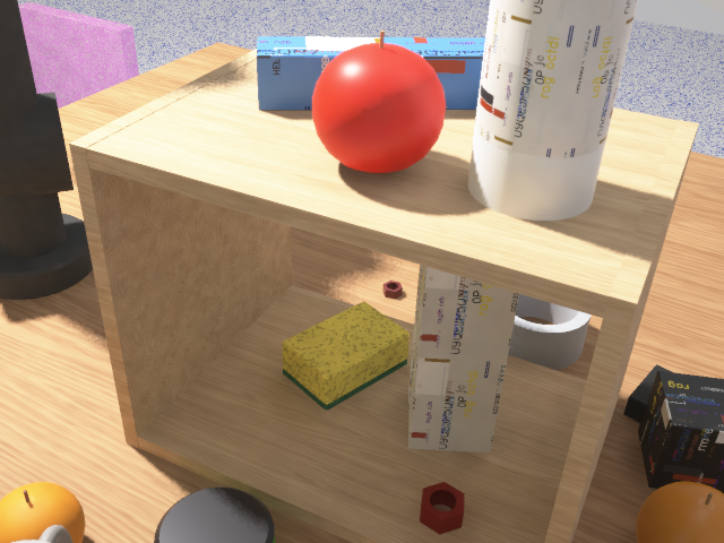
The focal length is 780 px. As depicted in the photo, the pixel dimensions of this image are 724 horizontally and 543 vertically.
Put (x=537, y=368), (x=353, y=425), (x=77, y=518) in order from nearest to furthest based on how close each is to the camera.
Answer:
(x=77, y=518) < (x=353, y=425) < (x=537, y=368)

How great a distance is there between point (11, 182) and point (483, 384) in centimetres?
50.4

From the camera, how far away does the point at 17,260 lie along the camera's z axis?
2.730 feet

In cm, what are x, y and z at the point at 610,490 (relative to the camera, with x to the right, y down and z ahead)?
(20.5, 18.1, 64.5)

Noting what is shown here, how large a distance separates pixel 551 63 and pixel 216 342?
0.444 metres

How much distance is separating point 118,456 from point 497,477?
31.6 centimetres

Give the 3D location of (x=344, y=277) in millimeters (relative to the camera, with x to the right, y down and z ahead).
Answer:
(-20, 7, 889)

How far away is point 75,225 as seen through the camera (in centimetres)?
89.5

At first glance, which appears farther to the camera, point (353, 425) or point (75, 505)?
point (353, 425)

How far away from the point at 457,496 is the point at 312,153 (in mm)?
282

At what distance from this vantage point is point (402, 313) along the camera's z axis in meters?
0.836

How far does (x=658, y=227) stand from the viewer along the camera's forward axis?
448mm

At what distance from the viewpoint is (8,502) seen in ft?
1.778

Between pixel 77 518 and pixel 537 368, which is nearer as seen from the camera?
pixel 77 518

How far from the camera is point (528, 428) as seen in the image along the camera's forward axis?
682mm

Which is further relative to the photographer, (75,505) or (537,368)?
(537,368)

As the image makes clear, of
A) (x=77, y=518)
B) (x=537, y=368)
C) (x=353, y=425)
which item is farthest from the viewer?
(x=537, y=368)

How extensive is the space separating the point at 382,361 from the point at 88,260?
14.51 inches

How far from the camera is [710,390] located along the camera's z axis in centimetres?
64.2

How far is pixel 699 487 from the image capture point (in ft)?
1.845

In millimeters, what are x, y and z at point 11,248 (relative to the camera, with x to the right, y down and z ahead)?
(-370, -25, 825)

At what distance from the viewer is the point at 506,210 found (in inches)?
17.87

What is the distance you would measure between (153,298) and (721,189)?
83.8 cm
